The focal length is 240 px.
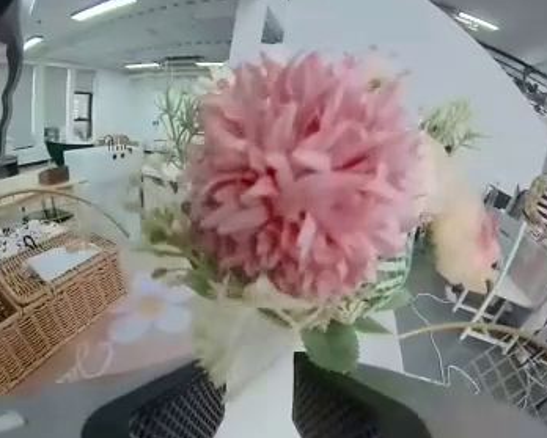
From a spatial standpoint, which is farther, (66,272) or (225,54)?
(225,54)

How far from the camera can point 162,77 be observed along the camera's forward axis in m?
5.612

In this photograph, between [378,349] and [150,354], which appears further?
[378,349]

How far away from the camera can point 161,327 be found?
321 mm

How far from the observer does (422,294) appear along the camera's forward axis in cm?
172.0

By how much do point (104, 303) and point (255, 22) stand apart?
2932 mm

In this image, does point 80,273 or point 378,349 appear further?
point 378,349

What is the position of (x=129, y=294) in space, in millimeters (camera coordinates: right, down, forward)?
(-254, 131, 365)

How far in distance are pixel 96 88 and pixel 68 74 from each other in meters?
0.919

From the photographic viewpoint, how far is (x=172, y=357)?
27.9 centimetres

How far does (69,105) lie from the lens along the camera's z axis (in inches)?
195.18

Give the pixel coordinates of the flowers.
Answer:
(305,181)

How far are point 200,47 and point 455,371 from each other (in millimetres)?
6164

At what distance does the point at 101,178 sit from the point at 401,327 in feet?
16.112

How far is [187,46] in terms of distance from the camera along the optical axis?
4.309 metres

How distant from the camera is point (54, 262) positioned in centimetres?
25.7

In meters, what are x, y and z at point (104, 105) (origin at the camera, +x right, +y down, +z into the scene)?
(-4.806, -3.359, 5.653)

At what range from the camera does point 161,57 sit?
16.111ft
